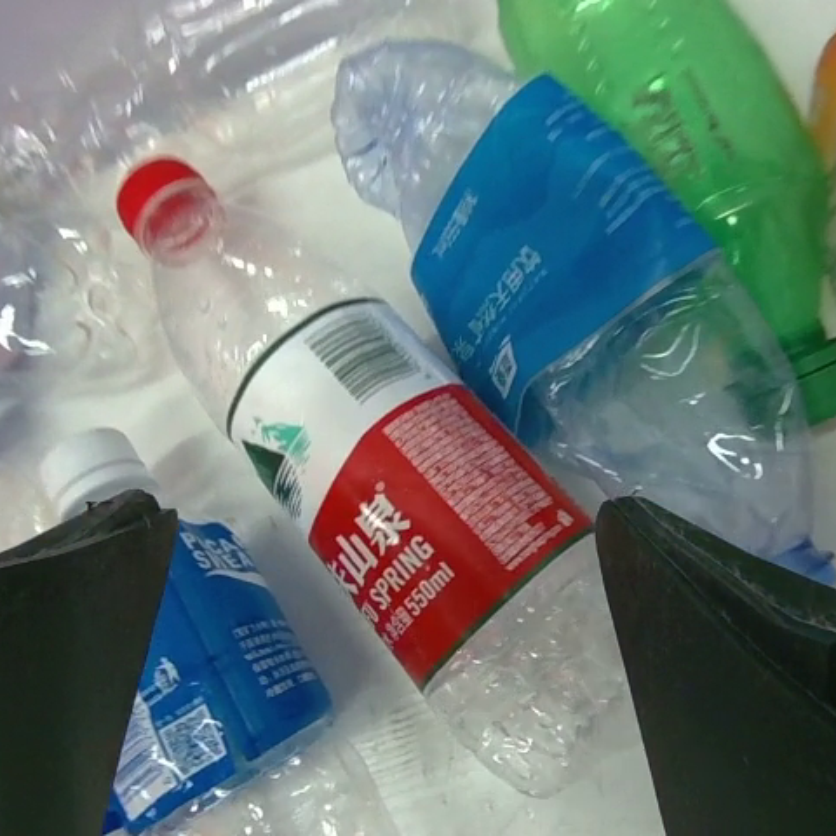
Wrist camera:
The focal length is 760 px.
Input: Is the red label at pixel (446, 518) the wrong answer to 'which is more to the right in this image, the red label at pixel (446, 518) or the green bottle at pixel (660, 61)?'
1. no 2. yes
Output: 2
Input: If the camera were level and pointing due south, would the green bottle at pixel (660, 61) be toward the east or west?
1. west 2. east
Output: 1
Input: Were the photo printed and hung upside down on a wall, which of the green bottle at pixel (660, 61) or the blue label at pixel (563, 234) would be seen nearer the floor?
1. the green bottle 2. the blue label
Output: 1
